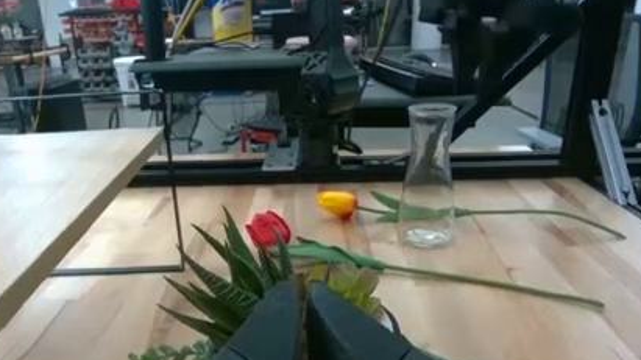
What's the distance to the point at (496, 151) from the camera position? approximately 34.0 inches
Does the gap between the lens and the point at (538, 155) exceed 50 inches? no
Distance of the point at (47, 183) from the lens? approximately 12.6 inches
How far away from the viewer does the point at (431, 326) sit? approximately 16.9 inches
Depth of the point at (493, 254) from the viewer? approximately 21.9 inches
